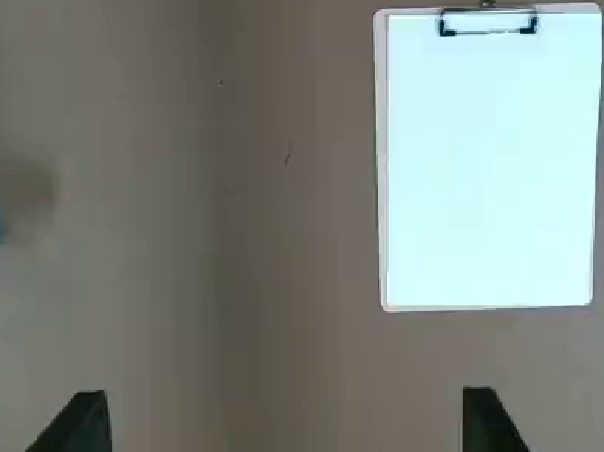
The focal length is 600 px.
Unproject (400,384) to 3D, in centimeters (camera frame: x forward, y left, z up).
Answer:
(65.5, -10.6, -17.0)

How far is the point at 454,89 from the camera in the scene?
58.4cm

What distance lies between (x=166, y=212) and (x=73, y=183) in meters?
0.100

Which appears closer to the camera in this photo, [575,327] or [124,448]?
[575,327]

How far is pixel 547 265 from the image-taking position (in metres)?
0.618

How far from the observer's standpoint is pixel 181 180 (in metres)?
0.618

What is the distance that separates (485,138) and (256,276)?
27.5 centimetres

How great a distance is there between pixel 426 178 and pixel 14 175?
1.391 feet

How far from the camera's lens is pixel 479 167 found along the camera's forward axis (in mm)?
600

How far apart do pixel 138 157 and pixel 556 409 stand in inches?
20.43

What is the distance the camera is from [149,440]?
0.683 metres

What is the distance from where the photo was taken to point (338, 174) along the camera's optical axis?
60.9 centimetres

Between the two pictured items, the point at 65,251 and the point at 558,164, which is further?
the point at 65,251

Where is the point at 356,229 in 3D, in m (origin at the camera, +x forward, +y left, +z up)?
(0.620, -0.057, -0.003)

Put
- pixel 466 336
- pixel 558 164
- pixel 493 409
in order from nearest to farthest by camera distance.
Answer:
pixel 493 409, pixel 558 164, pixel 466 336

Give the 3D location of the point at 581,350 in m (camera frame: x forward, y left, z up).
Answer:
(0.636, -0.298, -0.133)

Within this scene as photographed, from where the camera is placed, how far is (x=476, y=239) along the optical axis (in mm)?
616

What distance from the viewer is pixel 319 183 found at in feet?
2.006

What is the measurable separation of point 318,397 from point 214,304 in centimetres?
15.1

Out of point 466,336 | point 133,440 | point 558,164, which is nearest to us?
point 558,164

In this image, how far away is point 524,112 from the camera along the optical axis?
23.06 inches

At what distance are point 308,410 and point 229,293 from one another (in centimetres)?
15.6

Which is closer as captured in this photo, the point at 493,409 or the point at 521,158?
the point at 493,409
